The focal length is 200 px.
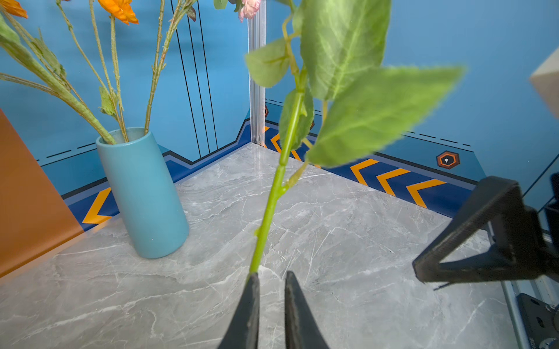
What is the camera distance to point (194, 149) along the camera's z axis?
617 mm

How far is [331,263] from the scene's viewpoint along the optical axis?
0.376 meters

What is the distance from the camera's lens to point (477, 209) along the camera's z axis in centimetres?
12.4

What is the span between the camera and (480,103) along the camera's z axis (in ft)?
1.389

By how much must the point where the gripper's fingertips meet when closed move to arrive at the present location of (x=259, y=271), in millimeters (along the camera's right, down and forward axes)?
(-24, 122, 266)

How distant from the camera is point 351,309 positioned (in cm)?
31.3

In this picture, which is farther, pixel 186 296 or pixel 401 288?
pixel 401 288

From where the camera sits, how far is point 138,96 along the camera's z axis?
1.466ft

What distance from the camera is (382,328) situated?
29.5 centimetres

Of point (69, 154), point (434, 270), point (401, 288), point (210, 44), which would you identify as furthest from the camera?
point (210, 44)

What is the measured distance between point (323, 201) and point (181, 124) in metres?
0.443

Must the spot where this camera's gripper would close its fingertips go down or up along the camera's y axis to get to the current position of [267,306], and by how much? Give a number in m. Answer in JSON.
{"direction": "down", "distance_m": 0.152}

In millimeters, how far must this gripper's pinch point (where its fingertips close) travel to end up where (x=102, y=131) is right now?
282

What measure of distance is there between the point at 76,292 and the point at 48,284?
5.7cm

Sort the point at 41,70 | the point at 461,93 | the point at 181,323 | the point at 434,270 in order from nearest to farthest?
the point at 434,270, the point at 41,70, the point at 181,323, the point at 461,93

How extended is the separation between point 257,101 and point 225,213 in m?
0.447

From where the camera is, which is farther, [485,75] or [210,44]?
[210,44]

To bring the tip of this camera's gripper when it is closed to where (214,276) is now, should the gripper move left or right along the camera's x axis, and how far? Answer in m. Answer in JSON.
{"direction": "left", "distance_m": 0.103}

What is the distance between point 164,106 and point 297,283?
1.788ft

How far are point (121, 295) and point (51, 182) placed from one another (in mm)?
250

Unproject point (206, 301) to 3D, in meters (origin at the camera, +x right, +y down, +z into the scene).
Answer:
(-0.106, 0.198, 0.316)

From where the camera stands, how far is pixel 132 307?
307 mm

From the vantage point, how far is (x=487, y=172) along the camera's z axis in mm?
462

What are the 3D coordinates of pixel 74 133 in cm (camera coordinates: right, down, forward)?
(-38.3, -6.8, 37.9)

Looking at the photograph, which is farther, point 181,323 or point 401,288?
point 401,288

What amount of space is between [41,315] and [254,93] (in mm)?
708

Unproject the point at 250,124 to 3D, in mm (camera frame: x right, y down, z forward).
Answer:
(-90, -177, 803)
